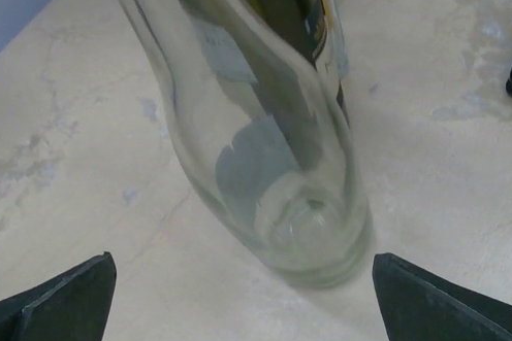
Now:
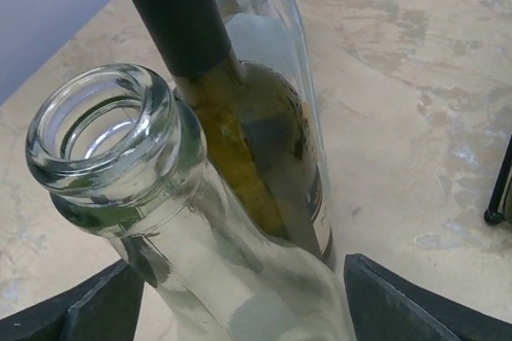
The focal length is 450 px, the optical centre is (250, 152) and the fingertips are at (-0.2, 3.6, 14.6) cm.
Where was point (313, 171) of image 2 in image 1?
[314, 6]
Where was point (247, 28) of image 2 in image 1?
out of view
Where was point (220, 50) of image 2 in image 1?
out of view
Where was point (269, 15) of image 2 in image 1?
out of view
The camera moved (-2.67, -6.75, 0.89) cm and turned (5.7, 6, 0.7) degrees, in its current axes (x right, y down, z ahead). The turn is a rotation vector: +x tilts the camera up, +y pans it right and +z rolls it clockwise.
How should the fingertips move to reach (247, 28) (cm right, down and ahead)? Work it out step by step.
Same point in image 1: out of view, so can't triangulate
Estimated depth: about 23.9 cm
Right of the camera = (x - centre x) * depth / focal length = (247 - 250) * 23.9 / 450 = -0.2 cm
Down from the camera = (y - centre y) * depth / focal length = (28 - 152) * 23.9 / 450 = -6.6 cm
Offset = (right, down, depth) - fingertips = (-0.2, -6.6, 23.9) - (-0.2, 3.6, 14.6) = (0.0, -10.2, 9.3) cm
Would the fingertips close on that exact spot? no
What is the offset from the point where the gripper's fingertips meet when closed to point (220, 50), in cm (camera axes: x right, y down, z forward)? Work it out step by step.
Same point in image 1: out of view, so can't triangulate
Estimated depth: about 17.5 cm
Right of the camera = (x - centre x) * depth / focal length = (220 - 250) * 17.5 / 450 = -1.2 cm
Down from the camera = (y - centre y) * depth / focal length = (50 - 152) * 17.5 / 450 = -4.0 cm
Offset = (right, down, depth) - fingertips = (-1.2, -4.0, 17.5) - (-0.2, 3.6, 14.6) = (-1.0, -7.6, 2.9) cm
Would the fingertips close on that exact spot? no
